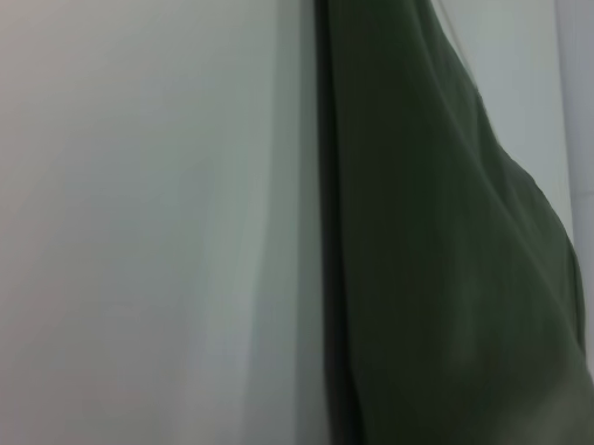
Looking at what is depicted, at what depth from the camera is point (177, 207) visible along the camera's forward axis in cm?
15.6

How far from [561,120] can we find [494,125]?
473 mm

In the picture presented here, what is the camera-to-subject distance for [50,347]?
119mm

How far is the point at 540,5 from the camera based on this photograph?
85.4 centimetres

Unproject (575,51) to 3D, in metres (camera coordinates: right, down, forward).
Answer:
(0.383, -0.236, 0.992)

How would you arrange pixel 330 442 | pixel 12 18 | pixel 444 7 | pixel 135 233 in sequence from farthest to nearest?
pixel 444 7, pixel 330 442, pixel 135 233, pixel 12 18

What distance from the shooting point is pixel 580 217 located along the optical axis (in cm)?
88.8

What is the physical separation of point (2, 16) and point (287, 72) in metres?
0.108

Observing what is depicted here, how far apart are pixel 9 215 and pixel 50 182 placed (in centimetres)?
1.1

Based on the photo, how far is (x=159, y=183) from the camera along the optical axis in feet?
0.498

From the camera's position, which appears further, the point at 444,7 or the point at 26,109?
the point at 444,7

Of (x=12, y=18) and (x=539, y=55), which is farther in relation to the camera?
(x=539, y=55)

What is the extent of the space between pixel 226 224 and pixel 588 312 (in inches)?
29.70

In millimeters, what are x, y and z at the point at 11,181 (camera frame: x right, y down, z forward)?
(-47, -7, 116)

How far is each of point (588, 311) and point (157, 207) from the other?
78.2 cm

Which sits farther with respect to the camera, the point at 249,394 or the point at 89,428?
the point at 249,394

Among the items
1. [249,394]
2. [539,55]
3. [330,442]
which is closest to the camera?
[249,394]

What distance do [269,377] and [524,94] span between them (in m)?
0.519

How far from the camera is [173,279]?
152mm

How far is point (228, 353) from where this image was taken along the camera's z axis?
0.552ft

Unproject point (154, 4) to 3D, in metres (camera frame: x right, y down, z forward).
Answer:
(-0.032, -0.049, 0.158)

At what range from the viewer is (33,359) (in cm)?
11.6

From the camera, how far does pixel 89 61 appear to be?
136mm
